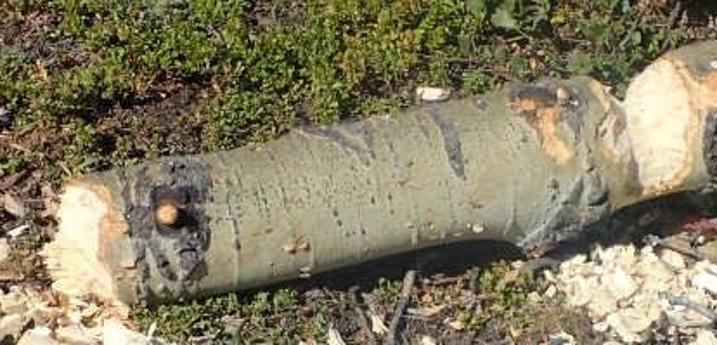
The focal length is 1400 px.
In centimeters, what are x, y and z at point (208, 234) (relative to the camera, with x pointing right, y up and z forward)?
(-45, -19, 414)

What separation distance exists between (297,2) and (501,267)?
1388mm

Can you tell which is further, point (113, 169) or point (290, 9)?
point (290, 9)

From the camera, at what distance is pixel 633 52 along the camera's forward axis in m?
5.11

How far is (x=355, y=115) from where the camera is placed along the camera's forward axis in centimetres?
489

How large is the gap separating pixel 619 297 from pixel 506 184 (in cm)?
60

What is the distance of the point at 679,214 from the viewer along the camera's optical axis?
195 inches

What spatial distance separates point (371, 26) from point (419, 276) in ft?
3.50

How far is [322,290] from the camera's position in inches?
176

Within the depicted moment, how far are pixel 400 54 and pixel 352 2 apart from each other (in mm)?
337

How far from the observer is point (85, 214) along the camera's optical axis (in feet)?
13.5

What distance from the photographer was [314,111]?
16.1ft

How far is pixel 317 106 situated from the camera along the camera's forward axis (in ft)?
15.9

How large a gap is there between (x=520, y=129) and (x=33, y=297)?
1607mm

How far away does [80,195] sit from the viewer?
414cm

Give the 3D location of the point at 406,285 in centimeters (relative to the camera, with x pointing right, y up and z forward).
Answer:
(15, -37, 453)

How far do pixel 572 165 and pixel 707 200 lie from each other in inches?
29.4

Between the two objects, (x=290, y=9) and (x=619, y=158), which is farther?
(x=290, y=9)

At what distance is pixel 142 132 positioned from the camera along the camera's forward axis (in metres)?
4.79

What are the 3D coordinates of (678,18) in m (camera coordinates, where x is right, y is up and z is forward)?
(1.22, 0.59, 5.39)
